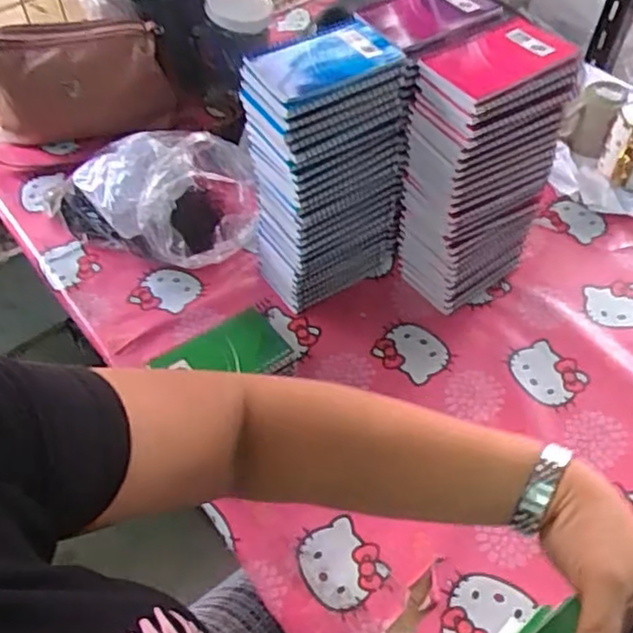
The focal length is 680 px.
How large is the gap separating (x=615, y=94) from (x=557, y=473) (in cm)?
72.9

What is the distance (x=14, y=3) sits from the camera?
937 mm

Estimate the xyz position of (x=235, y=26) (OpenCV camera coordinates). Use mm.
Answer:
(-112, -402, 941)

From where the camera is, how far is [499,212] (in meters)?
0.720

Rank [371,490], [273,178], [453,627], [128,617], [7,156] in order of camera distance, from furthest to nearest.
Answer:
[7,156] → [273,178] → [453,627] → [371,490] → [128,617]

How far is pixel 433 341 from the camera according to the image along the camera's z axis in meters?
0.787

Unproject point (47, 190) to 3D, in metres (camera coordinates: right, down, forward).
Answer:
(-0.361, -0.169, 0.910)

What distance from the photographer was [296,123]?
0.612 m

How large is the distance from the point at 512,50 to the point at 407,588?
516mm

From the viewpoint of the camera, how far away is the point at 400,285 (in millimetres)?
833

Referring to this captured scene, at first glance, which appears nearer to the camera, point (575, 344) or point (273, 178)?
point (273, 178)

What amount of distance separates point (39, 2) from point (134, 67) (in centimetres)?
19.6

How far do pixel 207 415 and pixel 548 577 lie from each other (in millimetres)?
390

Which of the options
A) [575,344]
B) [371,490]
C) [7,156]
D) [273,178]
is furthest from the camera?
[7,156]

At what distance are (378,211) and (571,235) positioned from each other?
0.287 metres

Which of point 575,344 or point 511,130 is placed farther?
point 575,344

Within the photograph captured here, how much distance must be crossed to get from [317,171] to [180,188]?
0.755 ft

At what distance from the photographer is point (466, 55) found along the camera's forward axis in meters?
0.649

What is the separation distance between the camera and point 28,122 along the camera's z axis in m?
0.959

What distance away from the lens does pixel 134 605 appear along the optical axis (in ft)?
1.080

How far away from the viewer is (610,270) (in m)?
0.852

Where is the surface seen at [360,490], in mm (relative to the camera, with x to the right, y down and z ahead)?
(27, 109, 424)

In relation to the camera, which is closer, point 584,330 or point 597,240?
point 584,330
